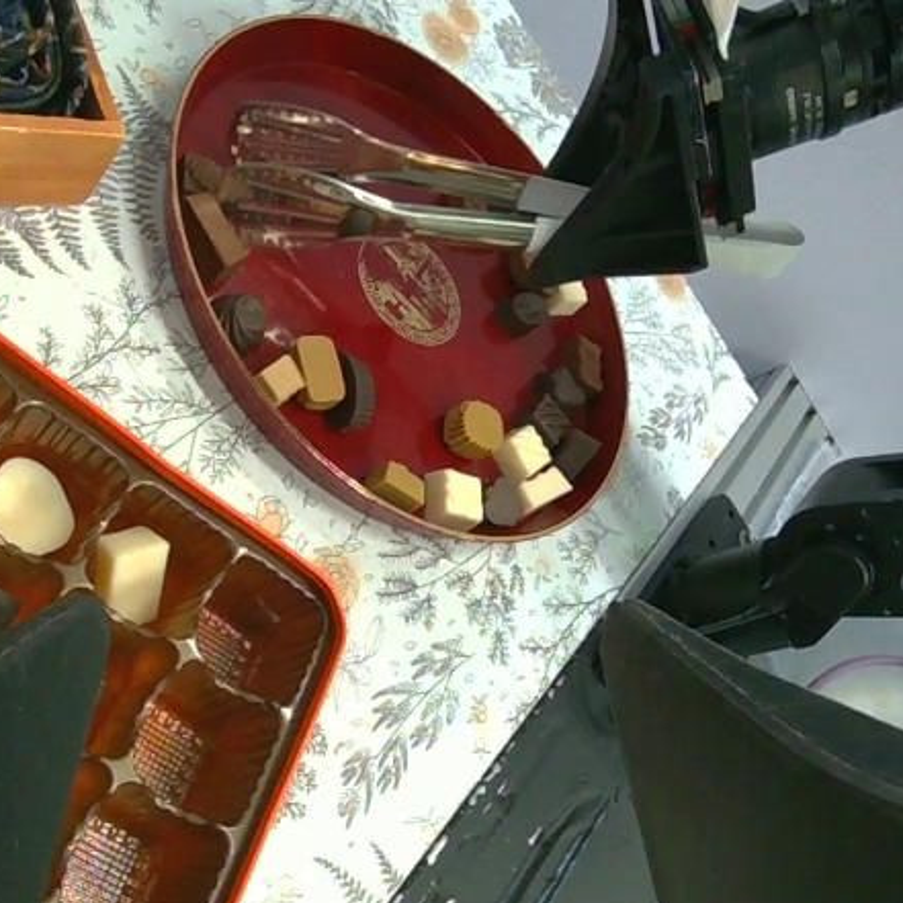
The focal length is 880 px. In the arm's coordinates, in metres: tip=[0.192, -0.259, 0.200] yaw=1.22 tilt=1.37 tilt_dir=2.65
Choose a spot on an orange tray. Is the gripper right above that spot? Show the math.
Orange tray: pixel (220, 670)
Spot straight below the gripper: (20, 761)
Offset right in the image ≈ 0.057 m
Offset up in the image ≈ 0.035 m
Image right, in the arm's axes = (cos(yaw), sin(yaw)) = (cos(1.22), sin(1.22)) = (0.344, 0.939)
Image up, in the arm's axes = (-sin(yaw), cos(yaw)) = (-0.939, 0.344)
Move = offset right × image right + offset up × image up = 0.057 × (0.344, 0.939) + 0.035 × (-0.939, 0.344) = (-0.013, 0.066) m
Goal = tip + move = (0.192, -0.259) + (-0.013, 0.066) = (0.179, -0.193) m
Distance to move = √((-0.013)² + 0.066²) = 0.067 m
Lined up (within 0.02 m)? 0.067 ≥ 0.02, so no
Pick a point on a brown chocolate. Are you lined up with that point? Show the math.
Brown chocolate: pixel (353, 414)
Spot straight below the gripper: (20, 761)
Offset right in the image ≈ 0.113 m
Offset up in the image ≈ 0.161 m
Image right, in the arm's axes = (cos(yaw), sin(yaw)) = (cos(1.22), sin(1.22)) = (0.344, 0.939)
Image up, in the arm's axes = (-sin(yaw), cos(yaw)) = (-0.939, 0.344)
Move = offset right × image right + offset up × image up = 0.113 × (0.344, 0.939) + 0.161 × (-0.939, 0.344) = (-0.112, 0.161) m
Goal = tip + move = (0.192, -0.259) + (-0.112, 0.161) = (0.080, -0.098) m
Distance to move = √((-0.112)² + 0.161²) = 0.196 m
Lined up (within 0.02 m)? 0.196 ≥ 0.02, so no
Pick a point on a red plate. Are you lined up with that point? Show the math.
Red plate: pixel (316, 62)
Spot straight below the gripper: (20, 761)
Offset right in the image ≈ 0.089 m
Offset up in the image ≈ 0.383 m
Image right, in the arm's axes = (cos(yaw), sin(yaw)) = (cos(1.22), sin(1.22)) = (0.344, 0.939)
Image up, in the arm's axes = (-sin(yaw), cos(yaw)) = (-0.939, 0.344)
Move = offset right × image right + offset up × image up = 0.089 × (0.344, 0.939) + 0.383 × (-0.939, 0.344) = (-0.329, 0.215) m
Goal = tip + move = (0.192, -0.259) + (-0.329, 0.215) = (-0.137, -0.044) m
Distance to move = √((-0.329)² + 0.215²) = 0.393 m
Lined up (within 0.02 m)? 0.393 ≥ 0.02, so no
